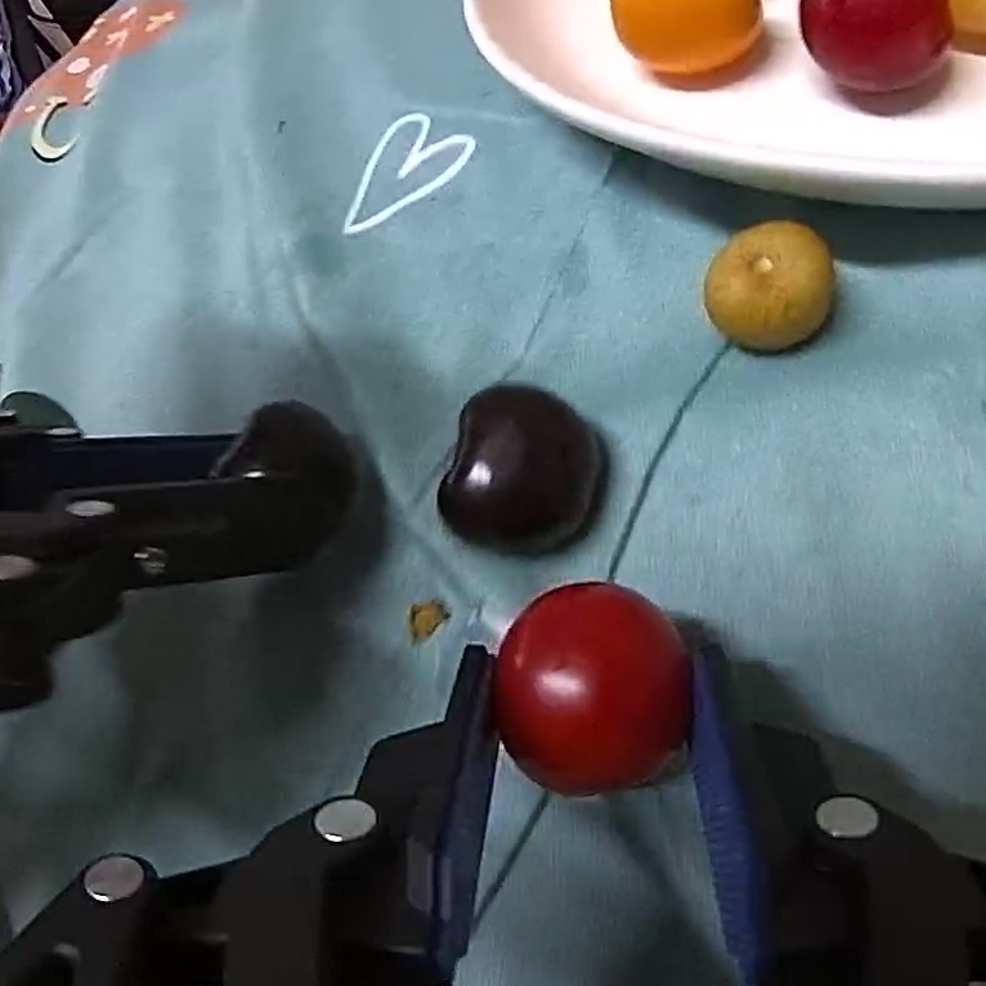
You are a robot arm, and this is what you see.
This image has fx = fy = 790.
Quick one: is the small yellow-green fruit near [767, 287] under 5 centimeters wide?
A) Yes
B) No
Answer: A
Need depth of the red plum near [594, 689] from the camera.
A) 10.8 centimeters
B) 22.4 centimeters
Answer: A
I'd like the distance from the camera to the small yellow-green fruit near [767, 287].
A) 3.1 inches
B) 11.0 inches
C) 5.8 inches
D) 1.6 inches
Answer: C
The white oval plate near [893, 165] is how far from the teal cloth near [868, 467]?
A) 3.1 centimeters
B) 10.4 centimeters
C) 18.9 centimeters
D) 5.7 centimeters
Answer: D
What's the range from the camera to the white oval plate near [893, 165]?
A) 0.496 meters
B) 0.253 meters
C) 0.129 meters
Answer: C
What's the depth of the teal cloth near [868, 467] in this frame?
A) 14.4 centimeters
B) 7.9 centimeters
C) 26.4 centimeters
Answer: A
